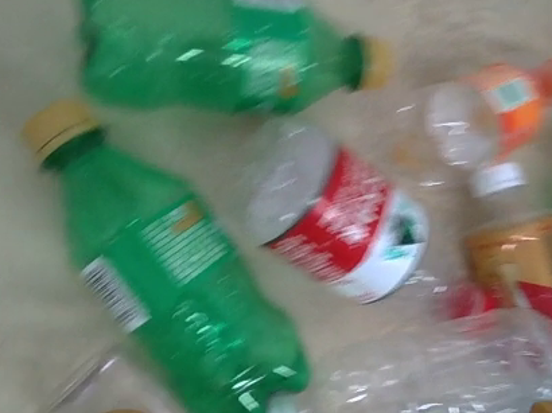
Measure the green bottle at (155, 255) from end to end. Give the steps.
Physical size ≈ 15.1 cm
Edges: (42, 111), (267, 398)
Apparent size = √((267 - 42)² + (398 - 111)²) = 365 px
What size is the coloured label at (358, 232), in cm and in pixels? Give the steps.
Physical size ≈ 5.6 cm
Edges: (322, 280), (394, 187)
Apparent size = √((394 - 322)² + (280 - 187)²) = 118 px
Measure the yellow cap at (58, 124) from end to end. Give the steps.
Physical size ≈ 2.7 cm
Edges: (29, 143), (86, 108)
Apparent size = √((86 - 29)² + (143 - 108)²) = 67 px
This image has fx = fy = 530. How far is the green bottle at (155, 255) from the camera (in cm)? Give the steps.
Depth = focal length · physical size / apparent size = 530 · 15.1 / 365 = 21.9 cm
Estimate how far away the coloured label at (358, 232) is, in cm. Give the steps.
Depth = focal length · physical size / apparent size = 530 · 5.6 / 118 = 25.2 cm
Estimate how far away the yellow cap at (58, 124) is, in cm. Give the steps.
Depth = focal length · physical size / apparent size = 530 · 2.7 / 67 = 21.4 cm
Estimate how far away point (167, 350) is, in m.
0.213
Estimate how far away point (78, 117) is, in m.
0.216
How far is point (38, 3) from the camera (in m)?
0.257
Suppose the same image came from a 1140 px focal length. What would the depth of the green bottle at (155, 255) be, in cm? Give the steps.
Depth = focal length · physical size / apparent size = 1140 · 15.1 / 365 = 47.2 cm
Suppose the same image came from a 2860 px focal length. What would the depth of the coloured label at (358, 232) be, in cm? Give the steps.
Depth = focal length · physical size / apparent size = 2860 · 5.6 / 118 = 135.7 cm
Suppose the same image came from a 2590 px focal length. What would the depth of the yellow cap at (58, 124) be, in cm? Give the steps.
Depth = focal length · physical size / apparent size = 2590 · 2.7 / 67 = 104.4 cm
